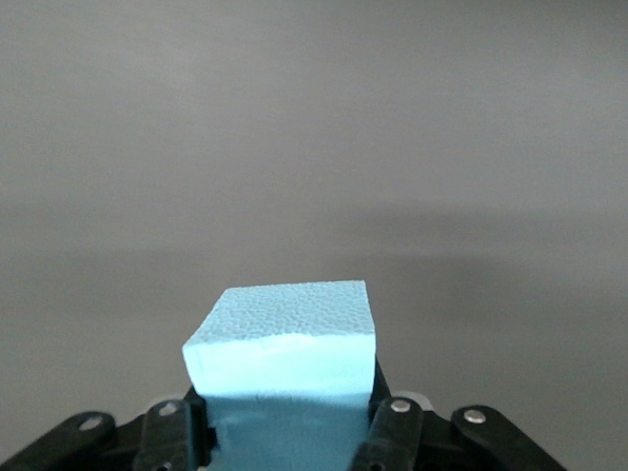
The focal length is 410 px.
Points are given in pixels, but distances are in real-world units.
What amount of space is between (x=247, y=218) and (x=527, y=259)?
0.970 ft

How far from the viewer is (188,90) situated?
1.269 ft

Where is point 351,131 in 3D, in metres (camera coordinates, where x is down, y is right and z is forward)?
(-0.101, 0.036, 0.393)

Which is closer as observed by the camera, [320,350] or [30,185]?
[320,350]

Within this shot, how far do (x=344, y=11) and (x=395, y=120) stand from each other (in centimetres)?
10.9

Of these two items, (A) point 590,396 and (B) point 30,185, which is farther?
(A) point 590,396

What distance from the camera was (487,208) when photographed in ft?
1.345

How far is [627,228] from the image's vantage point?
412mm

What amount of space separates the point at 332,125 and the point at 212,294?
217mm

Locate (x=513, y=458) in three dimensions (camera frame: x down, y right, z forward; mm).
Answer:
(51, 45, 91)

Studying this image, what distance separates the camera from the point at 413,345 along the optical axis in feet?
1.480

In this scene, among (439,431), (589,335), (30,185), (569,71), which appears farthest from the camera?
(589,335)

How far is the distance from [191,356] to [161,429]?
0.78 inches

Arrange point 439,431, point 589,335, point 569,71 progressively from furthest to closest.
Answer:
point 589,335 > point 569,71 > point 439,431

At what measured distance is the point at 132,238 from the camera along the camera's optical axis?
426 mm

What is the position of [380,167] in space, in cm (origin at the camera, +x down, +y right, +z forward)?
(-6.7, 6.6, 40.2)

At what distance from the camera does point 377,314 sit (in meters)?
0.442

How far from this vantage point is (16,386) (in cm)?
47.6

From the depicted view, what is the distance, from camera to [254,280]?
0.435 meters

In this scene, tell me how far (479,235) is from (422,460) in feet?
1.147

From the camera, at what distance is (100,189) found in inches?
16.28

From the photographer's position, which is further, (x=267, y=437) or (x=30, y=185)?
(x=30, y=185)

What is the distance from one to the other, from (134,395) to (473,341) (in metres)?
0.393
